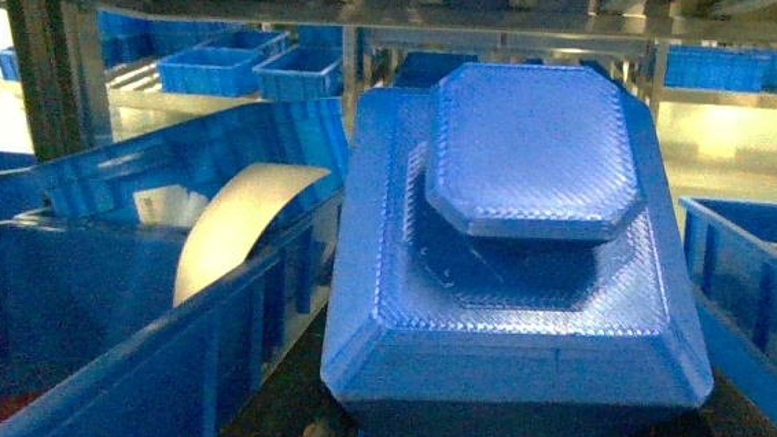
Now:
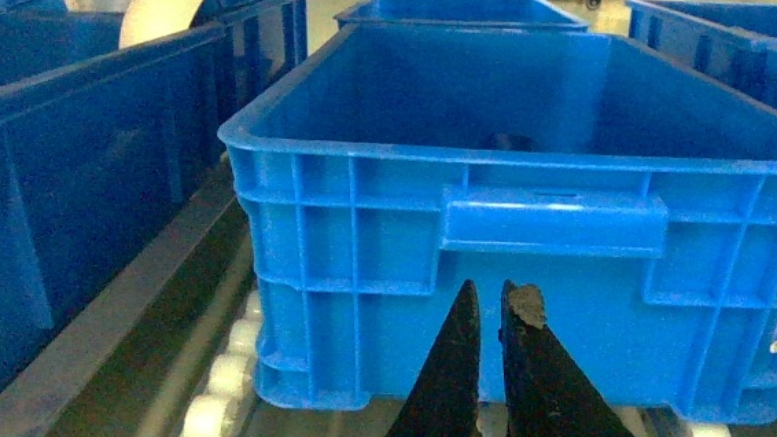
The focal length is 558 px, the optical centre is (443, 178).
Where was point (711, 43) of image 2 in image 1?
[776, 276]
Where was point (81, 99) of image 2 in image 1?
[126, 380]
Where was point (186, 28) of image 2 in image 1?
[241, 262]
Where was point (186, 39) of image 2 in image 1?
[238, 279]
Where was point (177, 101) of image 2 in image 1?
[223, 340]
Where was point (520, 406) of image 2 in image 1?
on the gripper
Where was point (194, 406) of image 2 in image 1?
out of view
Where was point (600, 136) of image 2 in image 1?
hidden
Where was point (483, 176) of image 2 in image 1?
out of view
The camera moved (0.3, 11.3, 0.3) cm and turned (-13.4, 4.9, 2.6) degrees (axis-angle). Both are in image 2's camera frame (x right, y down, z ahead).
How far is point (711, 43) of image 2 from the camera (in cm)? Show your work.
Match in image 1: (776, 276)
Lens distortion: small
Corrected for the turn = (776, 276) rotated by (13.4, -4.9, -2.6) degrees = (712, 130)
Disparity in y = 130 - 43 = 87 px
Pixels from centre = 130 - 178 = -48 px
Depth = (focal length * move down - pixels from centre * move ahead) / disparity = (558 * 11.3 - (-48) * 0.3) / 87 = (6305.4 - (-14.4)) / 87 = 6319.8 / 87 = 72.6 cm
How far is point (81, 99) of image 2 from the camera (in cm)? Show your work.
Match in image 1: (126, 380)
Lens distortion: small
Corrected for the turn = (126, 380) rotated by (13.4, -4.9, -2.6) degrees = (87, 263)
Disparity in y = 263 - 99 = 164 px
Pixels from centre = 263 - 178 = 85 px
Depth = (focal length * move down - pixels from centre * move ahead) / disparity = (558 * 11.3 - 85 * 0.3) / 164 = (6305.4 - 25.5) / 164 = 6279.9 / 164 = 38.3 cm
